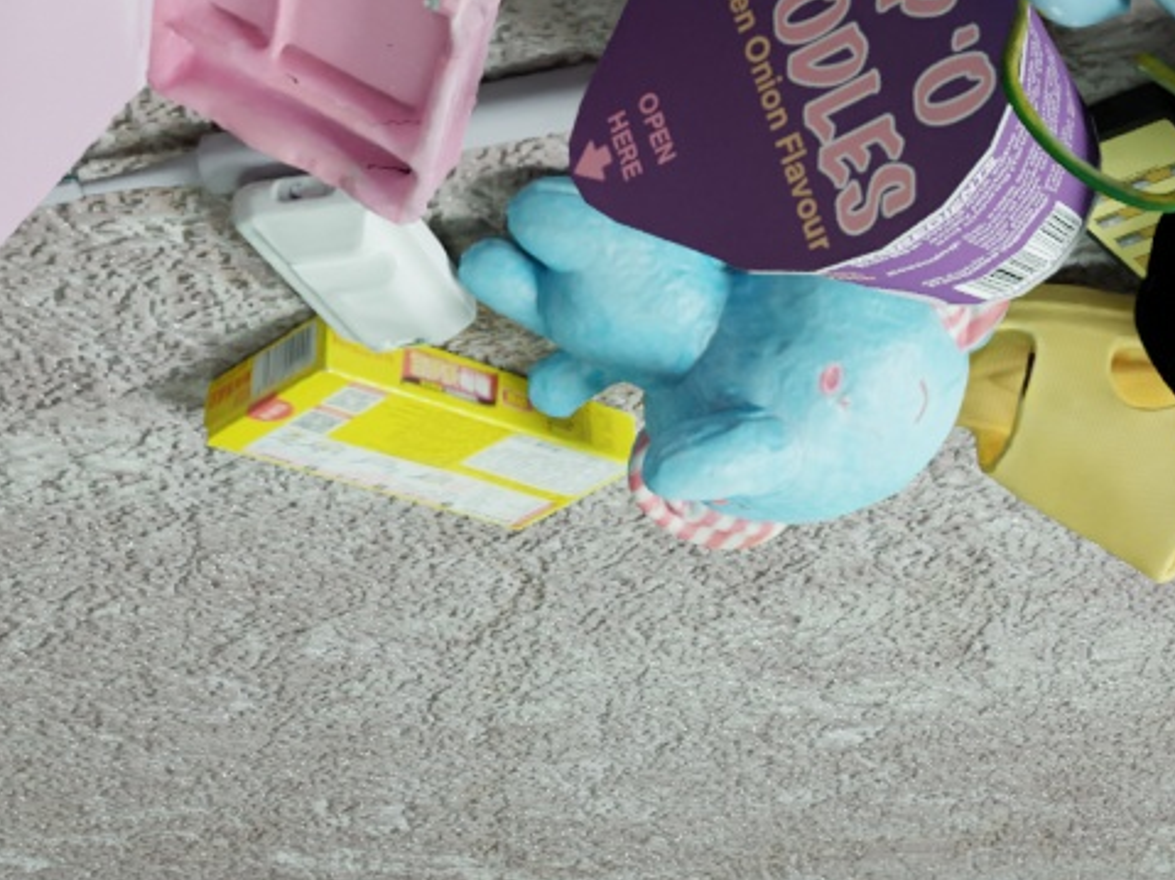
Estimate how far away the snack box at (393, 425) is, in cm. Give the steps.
Edge pixels: (224, 370), (624, 479)
Real size ≈ 15.9 cm
Apparent size = √((624 - 224)² + (479 - 370)²) = 415 px
Focal length ≈ 2250 px
Distance = focal length × real size / apparent size = 2250 × 15.9 / 415 = 86.2 cm
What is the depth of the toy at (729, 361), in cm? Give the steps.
Edge pixels: (459, 264), (959, 416)
Real size ≈ 17.8 cm
Apparent size = √((959 - 459)² + (416 - 264)²) = 523 px
Distance = focal length × real size / apparent size = 2250 × 17.8 / 523 = 76.6 cm
